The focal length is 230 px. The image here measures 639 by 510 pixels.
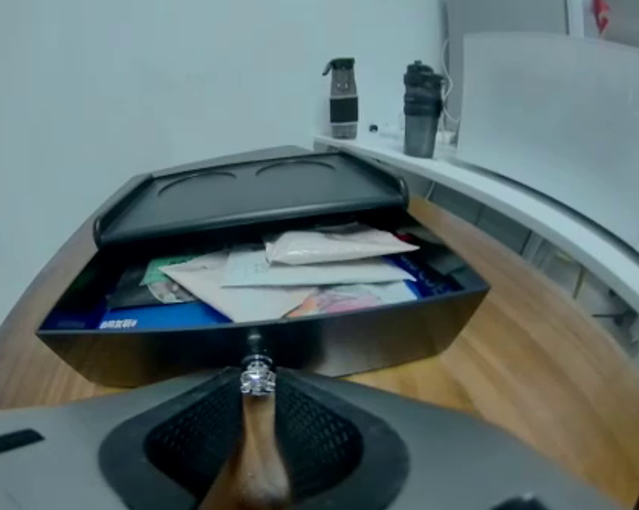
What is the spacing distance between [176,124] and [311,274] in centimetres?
77.3

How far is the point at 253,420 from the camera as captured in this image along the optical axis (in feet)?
0.349

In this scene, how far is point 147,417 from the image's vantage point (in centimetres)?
4.8

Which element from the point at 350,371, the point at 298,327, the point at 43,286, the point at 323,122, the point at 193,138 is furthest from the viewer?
the point at 323,122

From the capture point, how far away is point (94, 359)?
0.285 feet

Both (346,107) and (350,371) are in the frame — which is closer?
(350,371)

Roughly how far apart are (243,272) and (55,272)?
30.5 centimetres

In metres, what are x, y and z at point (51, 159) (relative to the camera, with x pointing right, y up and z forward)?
(-0.871, 0.350, 0.415)

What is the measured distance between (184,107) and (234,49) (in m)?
0.251

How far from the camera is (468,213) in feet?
2.690

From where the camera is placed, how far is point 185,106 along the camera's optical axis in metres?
0.583

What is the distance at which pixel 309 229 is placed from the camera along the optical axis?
17.6 centimetres

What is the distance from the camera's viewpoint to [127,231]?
13.0 cm

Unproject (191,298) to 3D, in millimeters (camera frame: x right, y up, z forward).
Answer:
(-81, -28, 131)

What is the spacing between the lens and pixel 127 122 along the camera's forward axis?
0.513 m

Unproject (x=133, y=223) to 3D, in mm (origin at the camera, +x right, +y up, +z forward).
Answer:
(-141, 26, 140)

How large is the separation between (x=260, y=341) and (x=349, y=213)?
0.376 feet

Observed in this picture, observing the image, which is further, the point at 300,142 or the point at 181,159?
the point at 300,142

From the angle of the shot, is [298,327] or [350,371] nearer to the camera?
[298,327]

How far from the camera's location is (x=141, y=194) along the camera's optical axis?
19.0 cm

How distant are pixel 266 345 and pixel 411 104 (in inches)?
21.81

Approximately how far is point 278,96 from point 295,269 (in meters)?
0.794

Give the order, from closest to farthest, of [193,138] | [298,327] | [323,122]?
[298,327], [193,138], [323,122]
